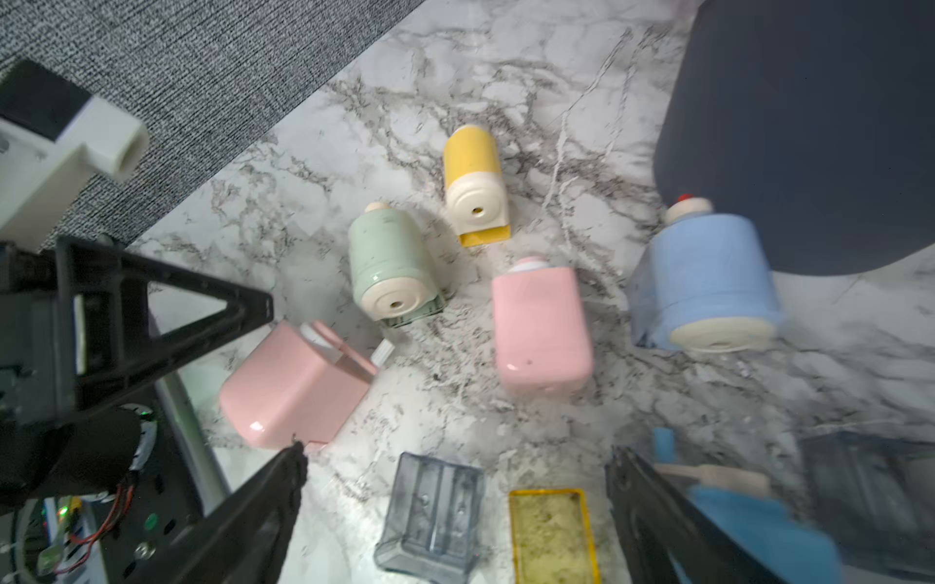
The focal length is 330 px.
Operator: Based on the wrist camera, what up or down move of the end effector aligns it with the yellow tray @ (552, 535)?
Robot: Down 5.4 inches.
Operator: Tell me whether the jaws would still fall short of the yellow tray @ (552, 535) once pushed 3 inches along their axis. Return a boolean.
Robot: False
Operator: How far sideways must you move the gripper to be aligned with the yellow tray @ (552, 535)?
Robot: Right 2.4 inches.
